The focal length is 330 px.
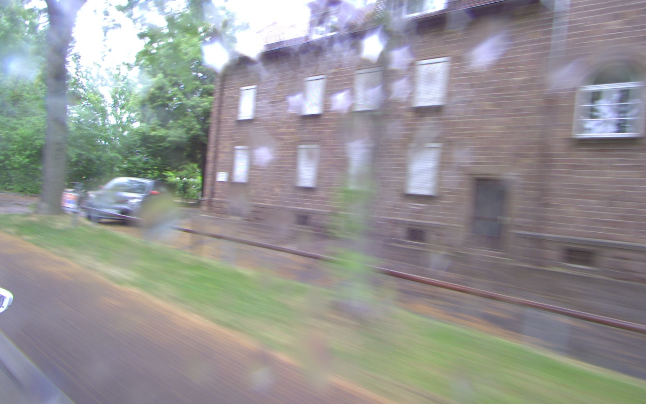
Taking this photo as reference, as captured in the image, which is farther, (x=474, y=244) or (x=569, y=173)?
(x=474, y=244)

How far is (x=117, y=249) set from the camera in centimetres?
662

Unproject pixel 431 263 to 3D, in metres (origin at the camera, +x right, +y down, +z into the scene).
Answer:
(2.99, 1.41, 9.29)

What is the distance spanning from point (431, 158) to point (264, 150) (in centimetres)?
843

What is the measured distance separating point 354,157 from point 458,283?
8.14m

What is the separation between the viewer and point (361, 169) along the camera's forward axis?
14.0 metres

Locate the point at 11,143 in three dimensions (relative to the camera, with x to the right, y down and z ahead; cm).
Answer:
(-1610, -336, 1707)

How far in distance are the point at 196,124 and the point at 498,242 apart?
19.8m

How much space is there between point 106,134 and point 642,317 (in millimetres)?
23403

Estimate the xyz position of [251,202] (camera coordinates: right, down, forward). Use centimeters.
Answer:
(-377, -40, 1723)

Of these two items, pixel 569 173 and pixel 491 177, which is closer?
pixel 569 173

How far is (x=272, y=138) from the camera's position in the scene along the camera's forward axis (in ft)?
54.9

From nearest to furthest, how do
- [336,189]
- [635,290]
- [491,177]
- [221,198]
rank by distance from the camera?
[635,290] < [491,177] < [336,189] < [221,198]

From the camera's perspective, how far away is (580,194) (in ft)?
33.2

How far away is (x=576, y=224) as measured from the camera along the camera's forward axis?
10.2 meters

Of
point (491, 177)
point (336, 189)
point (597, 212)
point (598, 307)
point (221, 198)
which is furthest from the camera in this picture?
point (221, 198)

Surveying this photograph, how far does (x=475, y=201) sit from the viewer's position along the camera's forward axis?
11845 mm

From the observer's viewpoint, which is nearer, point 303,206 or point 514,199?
point 514,199

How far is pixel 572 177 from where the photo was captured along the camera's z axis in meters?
10.2

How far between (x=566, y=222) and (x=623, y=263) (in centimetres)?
171

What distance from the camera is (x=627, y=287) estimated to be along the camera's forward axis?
28.9 feet

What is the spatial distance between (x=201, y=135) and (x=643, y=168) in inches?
891

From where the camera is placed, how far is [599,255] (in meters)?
9.82
